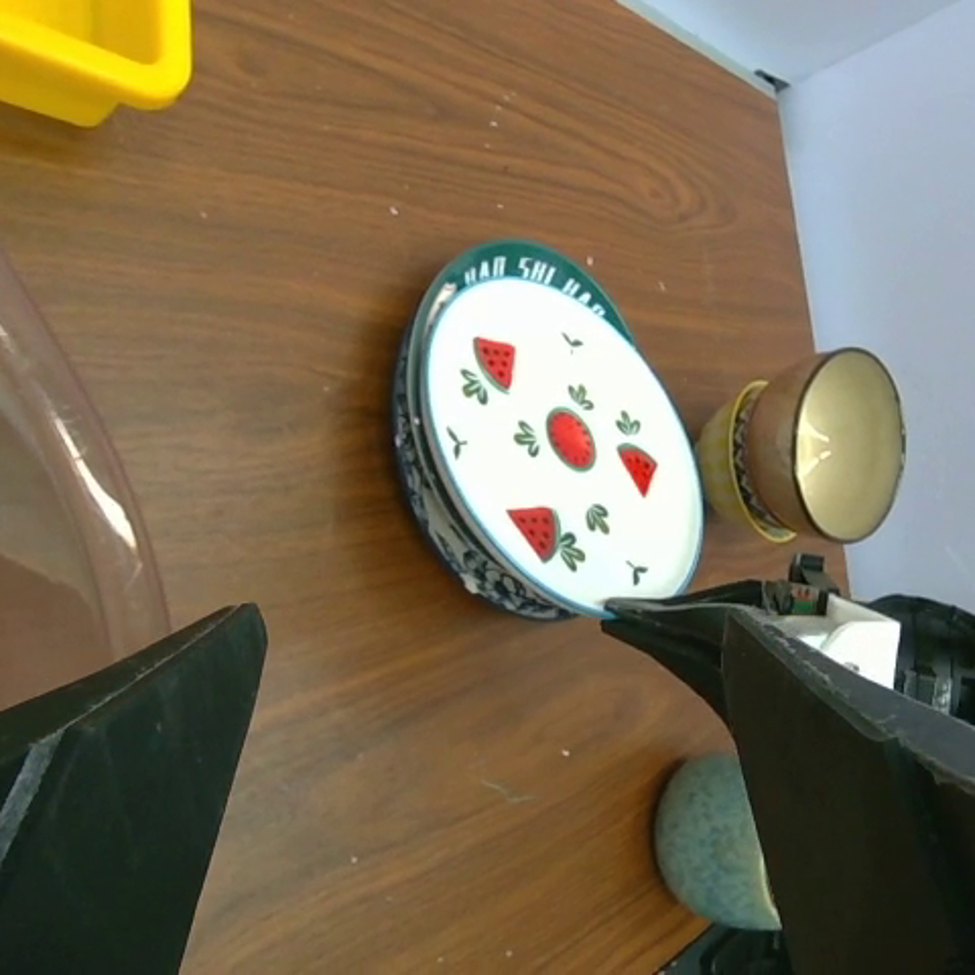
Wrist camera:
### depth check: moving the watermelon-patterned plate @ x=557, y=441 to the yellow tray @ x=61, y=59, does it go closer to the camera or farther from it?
Closer.

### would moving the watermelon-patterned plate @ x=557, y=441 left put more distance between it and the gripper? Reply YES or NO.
NO.

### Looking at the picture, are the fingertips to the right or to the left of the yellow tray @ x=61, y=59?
Right.

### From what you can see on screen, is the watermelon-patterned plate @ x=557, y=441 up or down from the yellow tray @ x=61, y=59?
Down.

